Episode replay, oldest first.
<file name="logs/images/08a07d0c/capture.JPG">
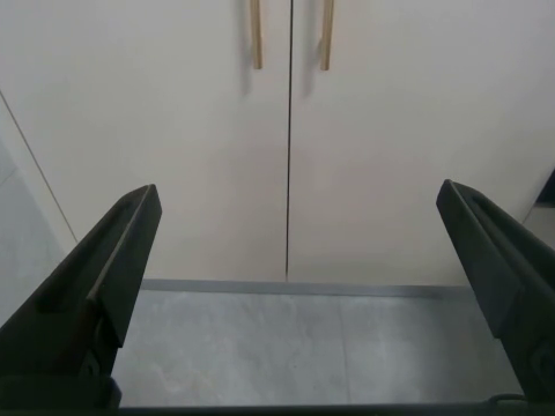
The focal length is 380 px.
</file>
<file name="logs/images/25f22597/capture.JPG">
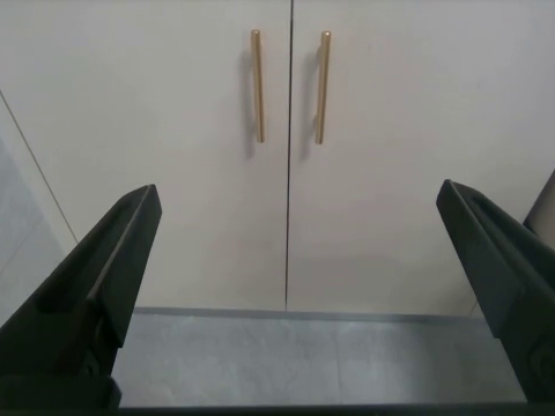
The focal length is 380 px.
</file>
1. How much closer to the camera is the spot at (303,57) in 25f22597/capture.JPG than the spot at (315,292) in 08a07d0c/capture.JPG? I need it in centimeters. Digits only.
36.4
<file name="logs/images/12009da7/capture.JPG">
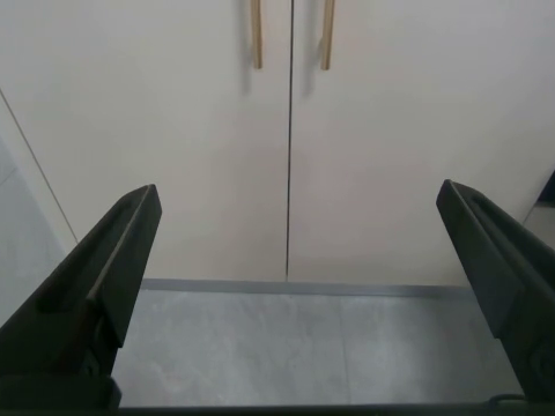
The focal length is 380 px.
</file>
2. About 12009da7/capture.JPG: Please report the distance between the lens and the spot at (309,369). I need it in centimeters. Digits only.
65.7
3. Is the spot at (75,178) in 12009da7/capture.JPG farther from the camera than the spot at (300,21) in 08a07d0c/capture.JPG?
yes
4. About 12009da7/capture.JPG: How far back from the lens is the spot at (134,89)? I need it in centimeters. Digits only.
43.3
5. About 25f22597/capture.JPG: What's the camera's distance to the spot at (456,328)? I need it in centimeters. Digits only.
81.1
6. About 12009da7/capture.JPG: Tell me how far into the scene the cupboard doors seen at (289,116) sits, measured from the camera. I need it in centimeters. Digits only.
45.3
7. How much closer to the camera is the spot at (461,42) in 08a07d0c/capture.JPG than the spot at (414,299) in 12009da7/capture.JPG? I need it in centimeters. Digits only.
36.7
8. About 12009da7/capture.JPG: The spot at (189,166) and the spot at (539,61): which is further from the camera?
spot at (189,166)
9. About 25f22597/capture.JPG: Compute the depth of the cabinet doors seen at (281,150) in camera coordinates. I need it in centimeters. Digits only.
48.1
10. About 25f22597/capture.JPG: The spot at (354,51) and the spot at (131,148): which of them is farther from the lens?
spot at (131,148)
